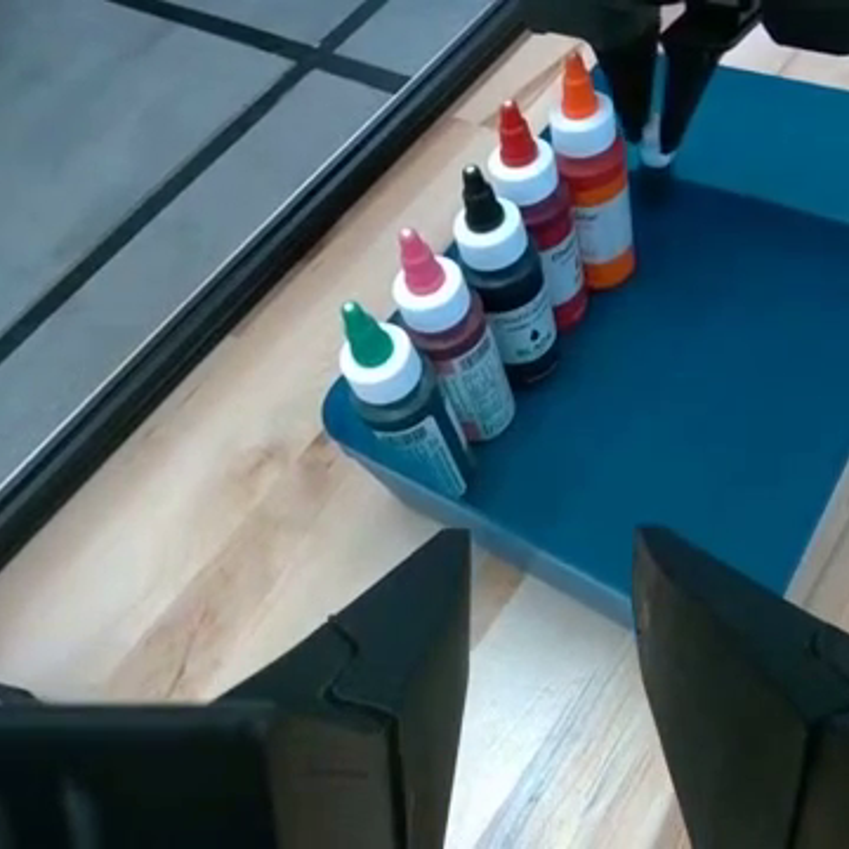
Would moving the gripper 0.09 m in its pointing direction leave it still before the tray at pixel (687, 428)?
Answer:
Yes
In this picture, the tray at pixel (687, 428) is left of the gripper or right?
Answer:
It's right for the tray at pixel (687, 428).
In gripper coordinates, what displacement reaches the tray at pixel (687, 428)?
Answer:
Move 0.080 m to the right, 0.061 m down and 0.228 m forward.
